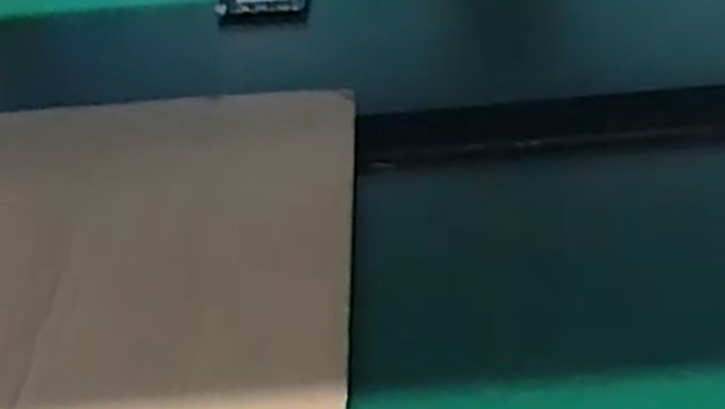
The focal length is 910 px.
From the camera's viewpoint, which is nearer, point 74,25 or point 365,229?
point 365,229

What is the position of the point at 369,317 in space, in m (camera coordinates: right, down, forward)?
(0.004, 0.054, 0.433)

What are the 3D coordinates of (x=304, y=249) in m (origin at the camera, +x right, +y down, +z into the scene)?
(-0.029, 0.023, 0.470)

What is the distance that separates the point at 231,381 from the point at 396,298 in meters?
0.09

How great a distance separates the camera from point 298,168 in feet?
1.68

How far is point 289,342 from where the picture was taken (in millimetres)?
425

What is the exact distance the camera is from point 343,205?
49.1cm

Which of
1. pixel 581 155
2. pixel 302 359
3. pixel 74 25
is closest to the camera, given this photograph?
pixel 302 359

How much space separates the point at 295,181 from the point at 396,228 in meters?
0.07

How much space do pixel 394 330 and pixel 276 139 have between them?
158 millimetres

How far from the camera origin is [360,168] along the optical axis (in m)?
0.51

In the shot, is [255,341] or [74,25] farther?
[74,25]

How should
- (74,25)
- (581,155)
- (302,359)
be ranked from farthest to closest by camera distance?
(74,25)
(581,155)
(302,359)

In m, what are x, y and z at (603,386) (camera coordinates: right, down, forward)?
(0.105, 0.079, 0.393)

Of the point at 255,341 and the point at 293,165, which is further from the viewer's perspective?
the point at 293,165

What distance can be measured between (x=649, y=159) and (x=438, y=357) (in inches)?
7.67

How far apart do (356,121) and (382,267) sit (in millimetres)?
119

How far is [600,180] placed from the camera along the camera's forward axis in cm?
50.6

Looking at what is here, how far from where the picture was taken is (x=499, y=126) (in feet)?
1.72

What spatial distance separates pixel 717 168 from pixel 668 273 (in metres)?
0.09

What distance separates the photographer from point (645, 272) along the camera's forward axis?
18.82 inches

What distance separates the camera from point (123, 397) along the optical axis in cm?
41.7

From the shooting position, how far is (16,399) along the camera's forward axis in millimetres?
418
